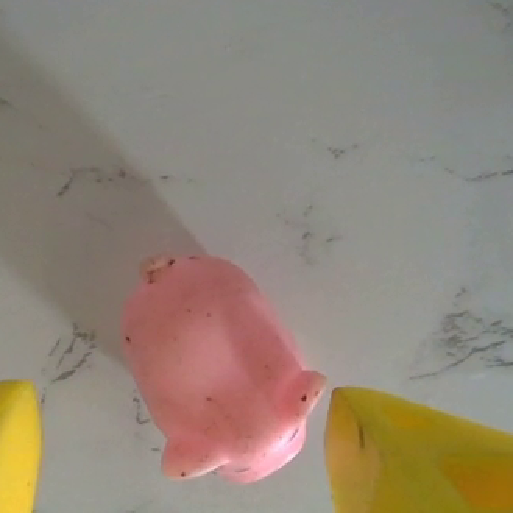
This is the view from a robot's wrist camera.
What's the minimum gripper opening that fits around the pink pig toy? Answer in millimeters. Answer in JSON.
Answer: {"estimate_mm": 30}
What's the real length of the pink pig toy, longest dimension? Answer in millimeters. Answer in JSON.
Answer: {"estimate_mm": 43}
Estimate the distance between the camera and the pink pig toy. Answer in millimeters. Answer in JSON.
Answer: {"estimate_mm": 108}
